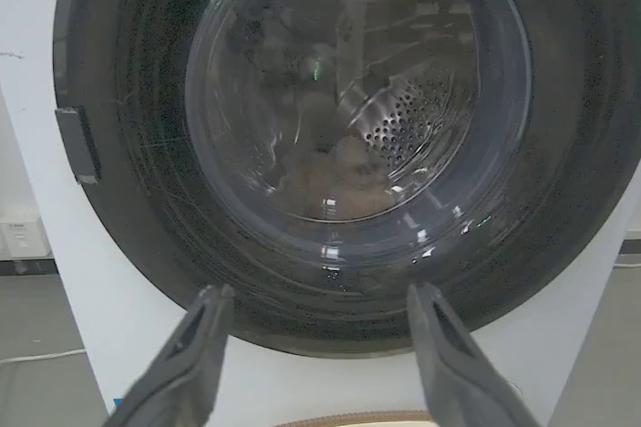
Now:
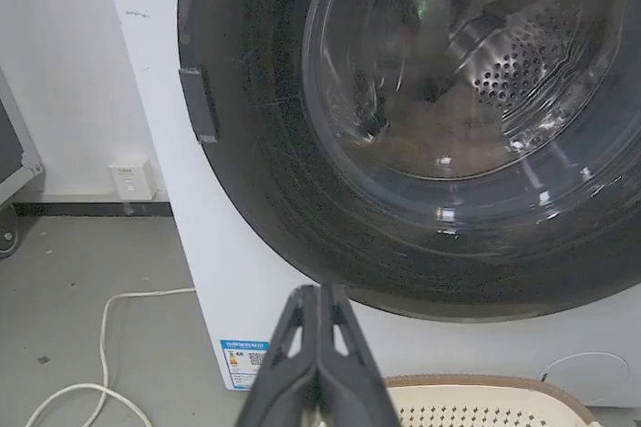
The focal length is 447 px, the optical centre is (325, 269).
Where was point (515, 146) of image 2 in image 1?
[395, 189]
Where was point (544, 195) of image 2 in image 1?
[422, 233]
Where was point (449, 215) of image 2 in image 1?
[334, 253]
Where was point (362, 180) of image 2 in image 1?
[255, 222]
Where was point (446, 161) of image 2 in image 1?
[331, 202]
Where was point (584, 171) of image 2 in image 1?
[456, 210]
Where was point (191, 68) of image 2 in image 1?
[67, 108]
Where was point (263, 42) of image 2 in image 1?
[144, 85]
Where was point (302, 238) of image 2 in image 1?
[194, 281]
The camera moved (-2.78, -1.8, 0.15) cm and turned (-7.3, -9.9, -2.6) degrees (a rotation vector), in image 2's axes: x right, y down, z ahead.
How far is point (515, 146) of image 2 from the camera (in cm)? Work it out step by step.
Match in image 1: (395, 189)
Lens distortion: small
Corrected for the turn = (395, 189) rotated by (7.3, 9.9, 2.6) degrees = (486, 129)
Disparity in x = 486 - 515 = -29 px
Pixels from centre = 486 - 325 = 161 px
Depth = (focal length * move right - pixels from centre * move ahead) / disparity = (447 * (-2.78) - 161 * 0.15) / (-29) = (-1242.66 - 24.15) / (-29) = -1266.81 / (-29) = 43.7 cm
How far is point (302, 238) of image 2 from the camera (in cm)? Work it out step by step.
Match in image 1: (194, 281)
Lens distortion: small
Corrected for the turn = (194, 281) rotated by (7.3, 9.9, 2.6) degrees = (275, 220)
Disparity in x = 275 - 302 = -27 px
Pixels from centre = 275 - 325 = -50 px
Depth = (focal length * move right - pixels from centre * move ahead) / disparity = (447 * (-2.78) - (-50) * 0.15) / (-27) = (-1242.66 - (-7.5)) / (-27) = -1235.16 / (-27) = 45.7 cm
